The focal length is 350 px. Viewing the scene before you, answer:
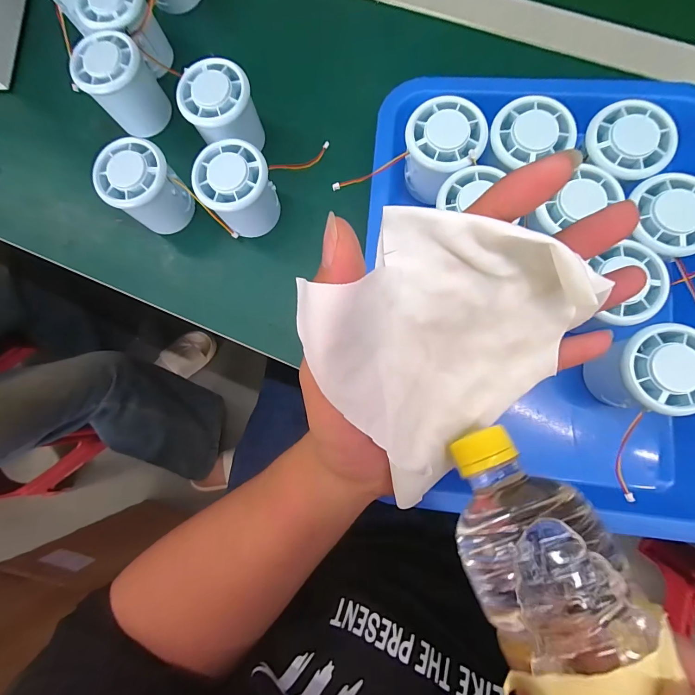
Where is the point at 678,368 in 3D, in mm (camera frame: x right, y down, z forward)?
(206, 13, 220)

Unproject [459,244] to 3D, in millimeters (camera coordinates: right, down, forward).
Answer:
(47, -43, 149)

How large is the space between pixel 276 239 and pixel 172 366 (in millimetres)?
804

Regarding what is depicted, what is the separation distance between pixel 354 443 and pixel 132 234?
11.98 inches

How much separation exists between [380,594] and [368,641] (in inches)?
1.13

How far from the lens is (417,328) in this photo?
0.165m

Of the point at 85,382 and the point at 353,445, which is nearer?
the point at 353,445

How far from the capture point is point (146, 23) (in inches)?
12.20

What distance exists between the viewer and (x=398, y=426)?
166mm

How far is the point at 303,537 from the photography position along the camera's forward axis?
20.4 centimetres

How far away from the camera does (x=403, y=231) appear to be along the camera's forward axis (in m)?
0.149

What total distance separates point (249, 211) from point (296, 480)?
20.4 centimetres

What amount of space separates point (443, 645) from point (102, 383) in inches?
27.25

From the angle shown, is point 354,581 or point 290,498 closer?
point 290,498

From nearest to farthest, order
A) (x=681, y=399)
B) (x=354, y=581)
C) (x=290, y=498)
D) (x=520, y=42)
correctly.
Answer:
(x=290, y=498), (x=681, y=399), (x=354, y=581), (x=520, y=42)

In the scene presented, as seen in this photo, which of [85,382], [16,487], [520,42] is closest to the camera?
[520,42]

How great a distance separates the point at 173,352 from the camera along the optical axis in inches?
39.56

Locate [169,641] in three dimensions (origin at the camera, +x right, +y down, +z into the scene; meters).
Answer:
(-0.103, 0.171, 0.206)

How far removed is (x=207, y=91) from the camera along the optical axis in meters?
0.277

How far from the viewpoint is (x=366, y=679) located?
0.776 feet

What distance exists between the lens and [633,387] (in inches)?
8.82

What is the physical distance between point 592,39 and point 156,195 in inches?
15.48

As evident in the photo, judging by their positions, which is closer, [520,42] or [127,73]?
[127,73]
